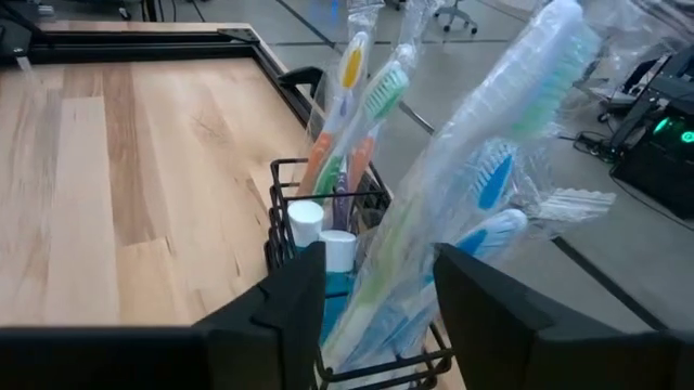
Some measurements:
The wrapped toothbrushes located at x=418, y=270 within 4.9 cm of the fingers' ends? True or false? true
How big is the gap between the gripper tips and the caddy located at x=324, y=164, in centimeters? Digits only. 12.4
